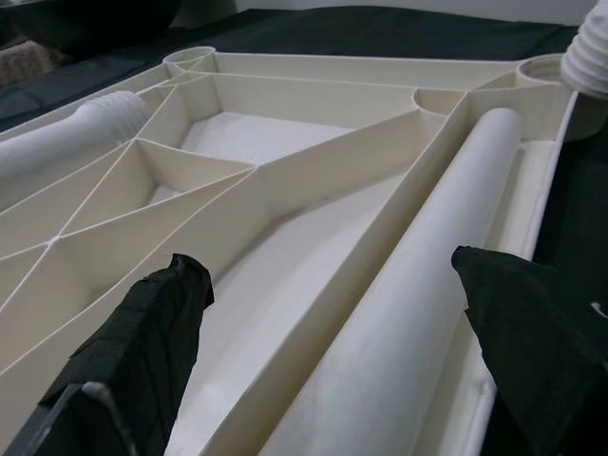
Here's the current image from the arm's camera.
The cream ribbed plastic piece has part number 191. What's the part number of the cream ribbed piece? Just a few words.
Part number 191
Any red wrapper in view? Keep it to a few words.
No, no red wrapper.
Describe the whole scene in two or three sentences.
A large cream plastic piece with raised ribs and round corner sockets lies on a dark surface. White tubes rest in its recesses, and a ridged white end shows at the upper right. Two black-wrapped gripper fingers reach in from the bottom corners.
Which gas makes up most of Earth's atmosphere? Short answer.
Nitrogen
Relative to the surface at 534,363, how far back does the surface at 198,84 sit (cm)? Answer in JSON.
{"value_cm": 26.2}
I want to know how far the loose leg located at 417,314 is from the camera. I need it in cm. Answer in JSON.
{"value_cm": 11.8}
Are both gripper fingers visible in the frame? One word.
Yes
